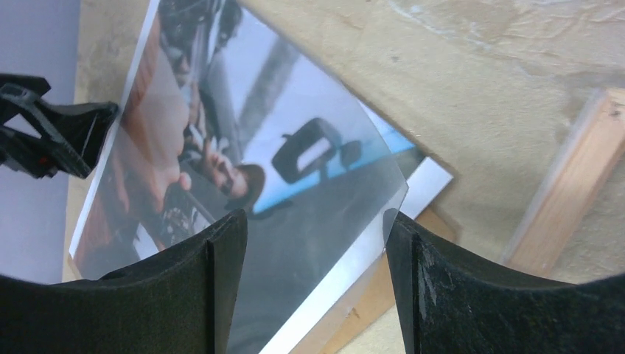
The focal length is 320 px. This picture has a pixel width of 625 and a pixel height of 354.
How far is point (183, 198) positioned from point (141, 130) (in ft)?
0.290

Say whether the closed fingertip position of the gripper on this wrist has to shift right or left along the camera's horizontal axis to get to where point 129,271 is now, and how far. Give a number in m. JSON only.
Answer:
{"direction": "left", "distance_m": 0.045}

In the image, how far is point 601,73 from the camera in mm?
135

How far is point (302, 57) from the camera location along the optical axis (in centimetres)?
20.9

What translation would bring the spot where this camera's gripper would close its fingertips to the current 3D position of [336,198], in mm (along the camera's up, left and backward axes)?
(5, -13, -57)

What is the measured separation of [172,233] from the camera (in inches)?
12.01

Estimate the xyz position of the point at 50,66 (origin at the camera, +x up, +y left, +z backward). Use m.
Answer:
(0.143, 0.332, -0.391)

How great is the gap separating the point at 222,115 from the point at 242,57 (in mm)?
47

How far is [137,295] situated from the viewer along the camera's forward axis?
59 millimetres

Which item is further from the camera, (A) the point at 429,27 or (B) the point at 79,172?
(B) the point at 79,172

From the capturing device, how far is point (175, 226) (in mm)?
302

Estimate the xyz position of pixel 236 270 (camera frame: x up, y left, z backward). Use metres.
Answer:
(-0.035, 0.033, -0.128)

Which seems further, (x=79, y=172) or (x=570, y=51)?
(x=79, y=172)

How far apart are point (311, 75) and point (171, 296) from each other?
0.167 metres

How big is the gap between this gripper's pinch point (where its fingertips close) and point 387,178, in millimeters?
59

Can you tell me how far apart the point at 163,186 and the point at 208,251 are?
0.782 feet

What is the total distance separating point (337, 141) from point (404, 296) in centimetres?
11.2

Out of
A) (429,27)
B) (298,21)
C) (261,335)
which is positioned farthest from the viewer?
(261,335)

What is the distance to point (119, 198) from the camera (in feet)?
1.159

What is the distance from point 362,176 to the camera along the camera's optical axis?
19.6 cm

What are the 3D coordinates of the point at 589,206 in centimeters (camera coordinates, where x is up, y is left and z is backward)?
(-1.1, -12.1, -14.2)

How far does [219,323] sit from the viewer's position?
107 mm

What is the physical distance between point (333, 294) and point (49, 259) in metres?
0.492

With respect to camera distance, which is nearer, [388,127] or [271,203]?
[388,127]

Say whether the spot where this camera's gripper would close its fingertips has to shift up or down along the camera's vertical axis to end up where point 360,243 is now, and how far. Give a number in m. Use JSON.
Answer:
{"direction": "down", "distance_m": 0.023}

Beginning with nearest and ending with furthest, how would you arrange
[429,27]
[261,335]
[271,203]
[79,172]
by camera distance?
[429,27] → [271,203] → [261,335] → [79,172]

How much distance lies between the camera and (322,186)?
21.1cm
